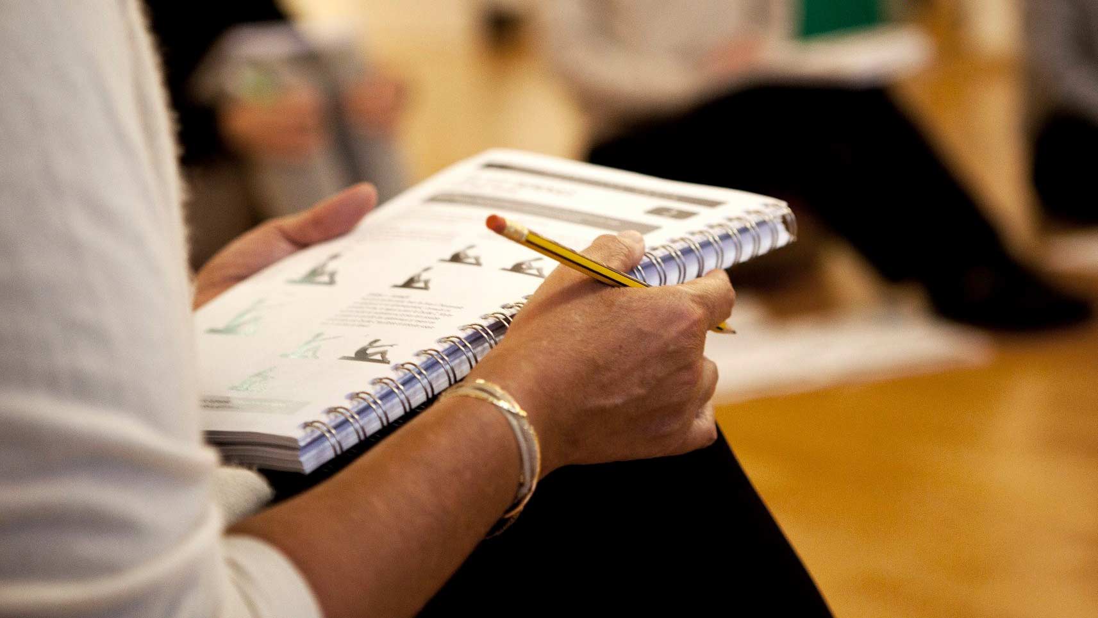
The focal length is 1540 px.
The spiral notebook at (432, 294) and the metal spiral binding at (513, 308) sit about 1.7 inches from each other.
The silver bracelet at (520, 439) appears at a camera distance of 24.0 inches.
